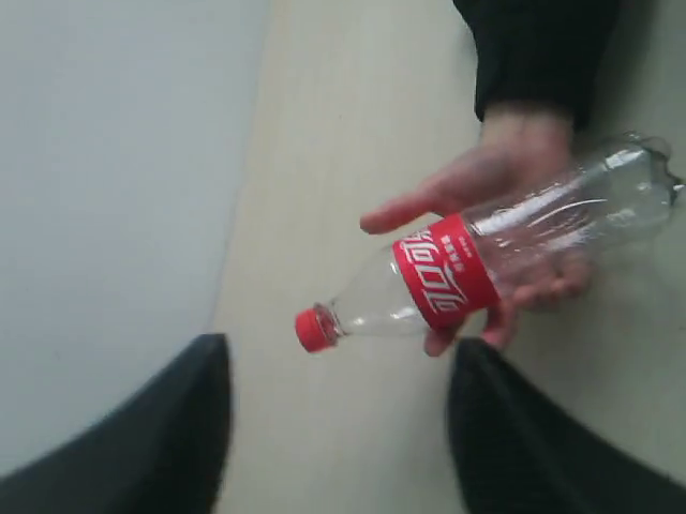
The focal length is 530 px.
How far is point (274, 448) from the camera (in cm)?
51.9
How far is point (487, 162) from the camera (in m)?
0.317
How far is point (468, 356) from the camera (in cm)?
10.5
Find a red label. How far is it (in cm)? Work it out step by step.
Location: (448, 283)
Edges: (423, 228), (465, 315)
Size in the image = √((465 − 423)² + (315 − 228)²) = 97 px
Real size ≈ 4.7 cm
Distance = focal length × real size / size in the image = 530 × 4.7 / 97 = 25.7 cm
